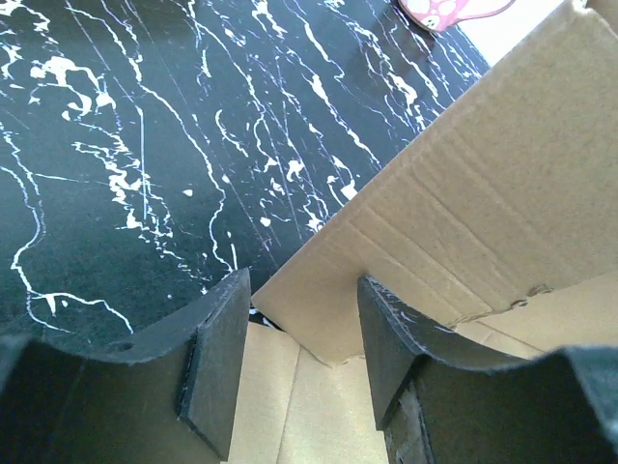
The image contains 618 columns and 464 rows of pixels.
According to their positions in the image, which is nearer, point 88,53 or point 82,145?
point 82,145

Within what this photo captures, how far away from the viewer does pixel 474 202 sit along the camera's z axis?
119 millimetres

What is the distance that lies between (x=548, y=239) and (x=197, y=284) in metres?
0.157

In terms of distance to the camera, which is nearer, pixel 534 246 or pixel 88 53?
pixel 534 246

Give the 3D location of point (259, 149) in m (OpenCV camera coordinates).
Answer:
(-0.035, -0.059, 0.260)

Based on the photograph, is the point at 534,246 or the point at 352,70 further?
the point at 352,70

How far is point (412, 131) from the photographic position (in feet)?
1.214

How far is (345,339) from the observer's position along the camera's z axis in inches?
7.42

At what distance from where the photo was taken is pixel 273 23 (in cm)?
34.0

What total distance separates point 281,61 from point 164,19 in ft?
0.311

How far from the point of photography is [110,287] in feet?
0.573

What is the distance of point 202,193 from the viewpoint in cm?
22.2

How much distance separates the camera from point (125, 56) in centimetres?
24.0

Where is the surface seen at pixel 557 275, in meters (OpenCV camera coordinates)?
(0.084, 0.013, 0.127)

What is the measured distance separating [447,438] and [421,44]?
51.7 cm

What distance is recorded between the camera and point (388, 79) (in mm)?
395

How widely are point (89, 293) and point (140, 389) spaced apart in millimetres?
137

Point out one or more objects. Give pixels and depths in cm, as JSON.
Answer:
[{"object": "paper box", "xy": [483, 193], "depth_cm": 11.6}]
